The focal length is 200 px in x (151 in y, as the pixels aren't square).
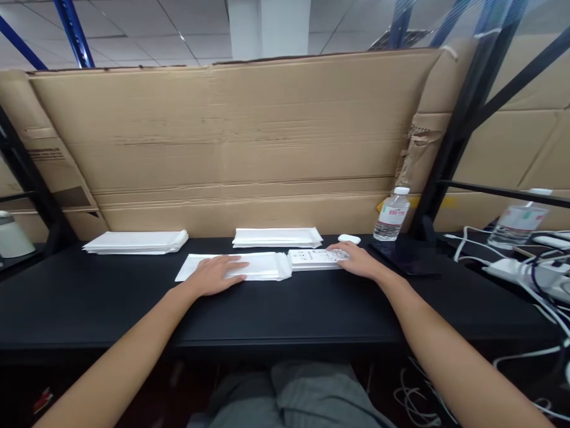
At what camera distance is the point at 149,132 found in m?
0.45

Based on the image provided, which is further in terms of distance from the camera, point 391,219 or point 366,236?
point 366,236

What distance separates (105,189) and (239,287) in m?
0.55

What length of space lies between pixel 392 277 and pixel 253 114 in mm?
555

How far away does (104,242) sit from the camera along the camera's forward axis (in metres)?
0.50

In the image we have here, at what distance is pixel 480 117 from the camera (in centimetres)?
51.6

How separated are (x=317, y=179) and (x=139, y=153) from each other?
0.51 metres

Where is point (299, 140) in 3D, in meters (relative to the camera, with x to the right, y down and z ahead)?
(0.037, -0.263, 0.533)

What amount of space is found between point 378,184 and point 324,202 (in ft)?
0.57

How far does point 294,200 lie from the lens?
62.2cm

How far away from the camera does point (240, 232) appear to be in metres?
0.59

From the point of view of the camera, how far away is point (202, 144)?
49.8 cm

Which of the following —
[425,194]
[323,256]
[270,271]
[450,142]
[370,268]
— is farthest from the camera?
[425,194]

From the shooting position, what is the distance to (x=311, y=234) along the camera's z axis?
0.60 metres

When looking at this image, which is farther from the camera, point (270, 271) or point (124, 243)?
point (124, 243)

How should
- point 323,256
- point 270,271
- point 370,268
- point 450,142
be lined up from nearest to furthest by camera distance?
point 370,268 < point 270,271 < point 323,256 < point 450,142

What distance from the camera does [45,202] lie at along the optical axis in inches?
19.00

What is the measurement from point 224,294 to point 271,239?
233 mm

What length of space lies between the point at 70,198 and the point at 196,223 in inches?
15.19

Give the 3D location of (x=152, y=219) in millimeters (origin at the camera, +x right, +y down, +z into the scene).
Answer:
(-432, 25, 584)

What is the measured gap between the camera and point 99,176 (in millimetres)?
491

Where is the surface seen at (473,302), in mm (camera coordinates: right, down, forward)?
(334, 209, 409)

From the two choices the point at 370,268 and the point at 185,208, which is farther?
the point at 185,208
